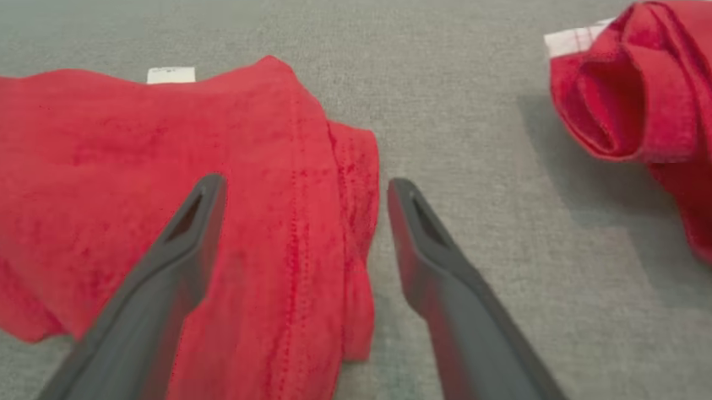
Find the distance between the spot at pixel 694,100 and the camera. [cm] Approximately 13.0 centimeters.
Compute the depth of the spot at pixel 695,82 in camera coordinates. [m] Roughly 0.131 meters.
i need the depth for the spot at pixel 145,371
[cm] It's about 6.1 centimeters away.
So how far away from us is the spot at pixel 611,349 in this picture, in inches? Roughly 5.5 inches.
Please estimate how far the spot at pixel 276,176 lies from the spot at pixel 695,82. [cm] 13.6 centimeters or so.
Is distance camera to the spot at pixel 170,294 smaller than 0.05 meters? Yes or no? No.
